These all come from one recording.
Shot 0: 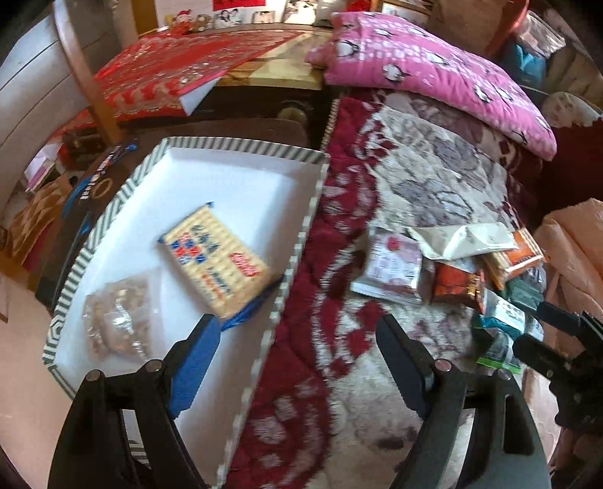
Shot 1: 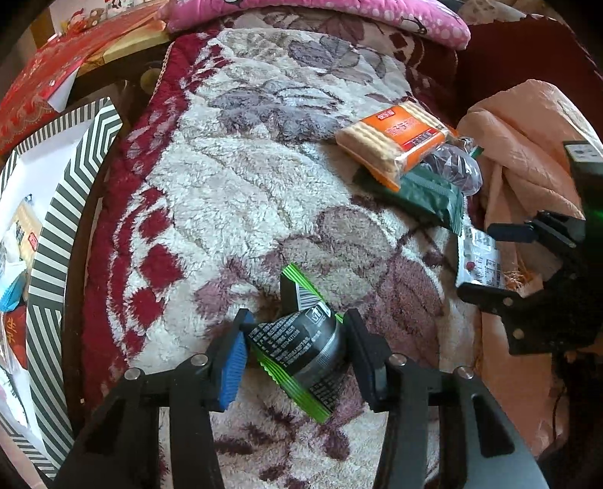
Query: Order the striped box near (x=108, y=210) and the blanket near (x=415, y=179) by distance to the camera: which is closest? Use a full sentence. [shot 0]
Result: The nearer to the camera, of the striped box near (x=108, y=210) and the blanket near (x=415, y=179), is the striped box.
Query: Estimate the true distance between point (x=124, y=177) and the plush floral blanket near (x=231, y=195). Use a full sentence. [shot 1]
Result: Measured in 3D, the distance from point (x=124, y=177) to the plush floral blanket near (x=231, y=195) is 0.113 m.
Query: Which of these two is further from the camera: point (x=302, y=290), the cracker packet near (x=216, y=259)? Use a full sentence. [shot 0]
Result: Comparing point (x=302, y=290) with the cracker packet near (x=216, y=259), the object at greater depth is point (x=302, y=290).
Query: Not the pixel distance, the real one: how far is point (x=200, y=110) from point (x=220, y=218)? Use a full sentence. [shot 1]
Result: The segment joining point (x=200, y=110) and point (x=220, y=218) has a length of 0.120 m.
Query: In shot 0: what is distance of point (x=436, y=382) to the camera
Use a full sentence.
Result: In camera coordinates, point (x=436, y=382) has a depth of 0.062 m.
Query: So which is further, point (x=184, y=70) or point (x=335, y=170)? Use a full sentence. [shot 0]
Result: Of the two, point (x=184, y=70) and point (x=335, y=170), the farther is point (x=184, y=70).
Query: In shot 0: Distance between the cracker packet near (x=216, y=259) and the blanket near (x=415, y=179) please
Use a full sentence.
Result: A string stretched from the cracker packet near (x=216, y=259) to the blanket near (x=415, y=179) would measure 0.275 m.
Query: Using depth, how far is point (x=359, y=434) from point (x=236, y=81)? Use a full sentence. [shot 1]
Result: The Euclidean distance from point (x=359, y=434) to point (x=236, y=81) measures 0.340 m.
